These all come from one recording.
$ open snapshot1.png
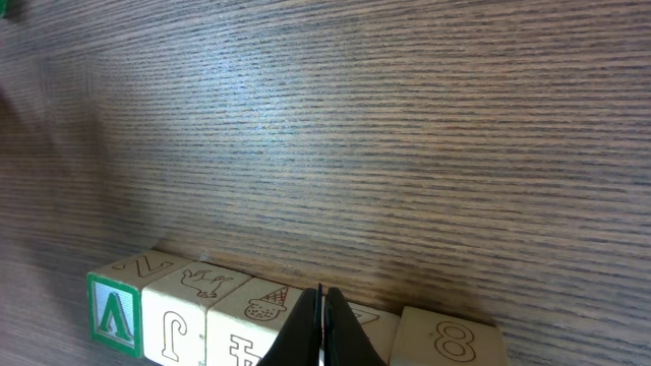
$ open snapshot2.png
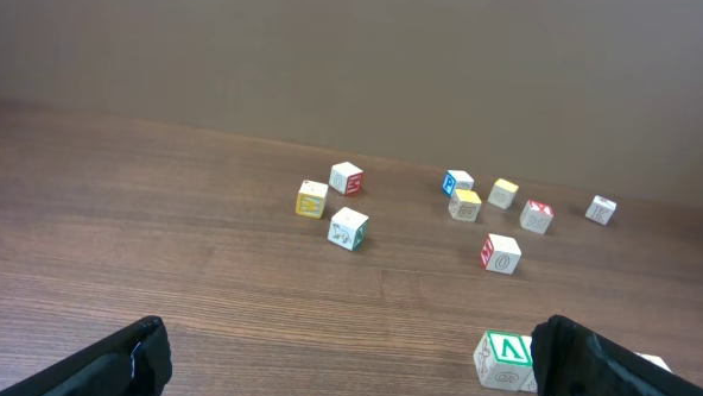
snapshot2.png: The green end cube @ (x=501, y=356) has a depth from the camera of 11.0 inches.
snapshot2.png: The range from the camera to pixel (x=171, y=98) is 23.2 inches.
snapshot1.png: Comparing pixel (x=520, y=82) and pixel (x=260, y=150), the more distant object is pixel (x=260, y=150).
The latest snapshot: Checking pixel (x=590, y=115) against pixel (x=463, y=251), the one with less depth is pixel (x=463, y=251).
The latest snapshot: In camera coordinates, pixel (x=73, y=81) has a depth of 22.6 inches.
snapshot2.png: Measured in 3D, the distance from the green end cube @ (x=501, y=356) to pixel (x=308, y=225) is 9.3 inches.
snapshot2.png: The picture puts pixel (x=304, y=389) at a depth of 10.3 inches.
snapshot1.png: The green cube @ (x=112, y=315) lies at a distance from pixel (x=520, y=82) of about 6.4 inches.
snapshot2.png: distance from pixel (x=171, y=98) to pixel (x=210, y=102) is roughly 2.3 inches
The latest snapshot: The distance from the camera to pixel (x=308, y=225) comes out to 17.0 inches.
